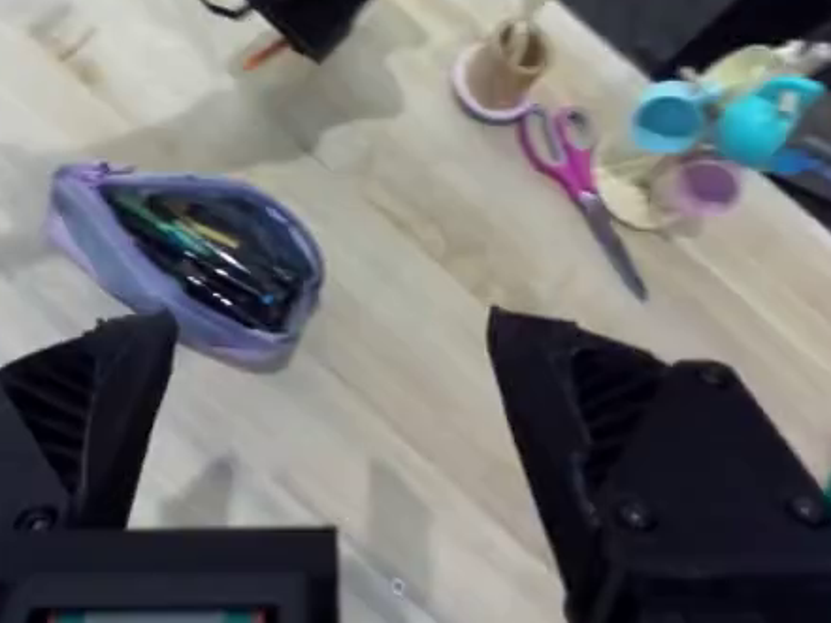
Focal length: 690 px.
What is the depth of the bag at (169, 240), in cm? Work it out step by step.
True size ≈ 20.7 cm
Edges: (53, 182), (311, 311)
Size in pixels = √((311 - 53)² + (311 - 182)²) = 288 px
Depth = focal length × true size / size in pixels = 690 × 20.7 / 288 = 49.6 cm
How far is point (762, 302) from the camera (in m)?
0.650
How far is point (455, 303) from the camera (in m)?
0.590
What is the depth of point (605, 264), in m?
0.630
